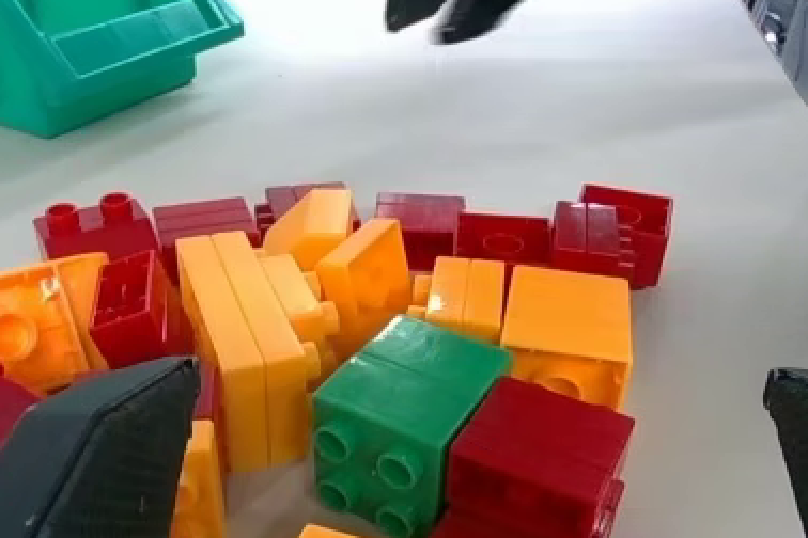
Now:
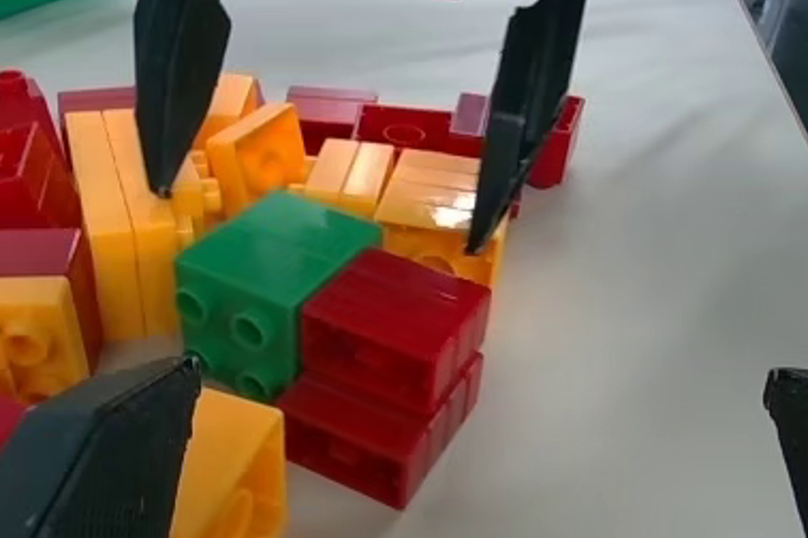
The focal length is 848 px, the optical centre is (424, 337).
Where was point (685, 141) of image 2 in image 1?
[765, 233]
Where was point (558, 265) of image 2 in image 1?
[667, 372]
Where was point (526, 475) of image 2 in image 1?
out of view
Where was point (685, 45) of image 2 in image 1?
[745, 130]
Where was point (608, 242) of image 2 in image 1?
[711, 345]
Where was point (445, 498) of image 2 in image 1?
out of view
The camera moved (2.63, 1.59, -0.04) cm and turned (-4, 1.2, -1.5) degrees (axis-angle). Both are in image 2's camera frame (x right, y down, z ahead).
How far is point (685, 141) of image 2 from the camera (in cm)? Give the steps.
Match in image 1: (765, 233)
Lens distortion: small
Corrected for the turn = (765, 233) rotated by (4, -1.2, 1.5) degrees = (751, 182)
Shift in x = 751 - 685 = 66 px
Pixels from centre = 751 - 424 = 327 px
Depth = (focal length * move right - pixels from centre * move ahead) / shift = (848 * 2.63 - 327 * (-0.04)) / 66 = (2230.24 - (-13.08)) / 66 = 2243.32 / 66 = 34.0 cm
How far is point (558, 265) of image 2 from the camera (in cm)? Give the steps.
Match in image 1: (667, 372)
Lens distortion: small
Corrected for the turn = (667, 372) rotated by (4, -1.2, 1.5) degrees = (648, 319)
Shift in x = 648 - 558 = 90 px
Pixels from centre = 648 - 424 = 224 px
Depth = (focal length * move right - pixels from centre * move ahead) / shift = (848 * 2.63 - 224 * (-0.04)) / 90 = (2230.24 - (-8.96)) / 90 = 2239.2 / 90 = 24.9 cm
